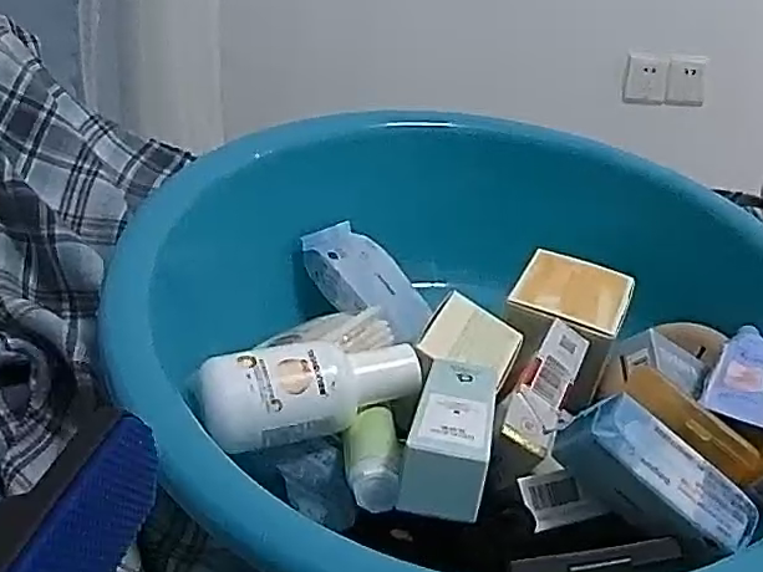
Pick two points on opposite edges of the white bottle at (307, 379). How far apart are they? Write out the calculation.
Real span ≈ 3.8 cm
Opposite edges: (300, 342), (320, 437)
Apparent span = sqrt((320 - 300)^2 + (437 - 342)^2) = 97 px
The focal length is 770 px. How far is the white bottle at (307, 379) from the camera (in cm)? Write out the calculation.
Distance = focal length * real span / apparent span = 770 * 3.8 / 97 = 30.2 cm
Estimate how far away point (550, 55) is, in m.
1.40
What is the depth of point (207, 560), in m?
0.25
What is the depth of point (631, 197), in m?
0.46
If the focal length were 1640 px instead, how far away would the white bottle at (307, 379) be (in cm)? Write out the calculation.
Distance = focal length * real span / apparent span = 1640 * 3.8 / 97 = 64.2 cm
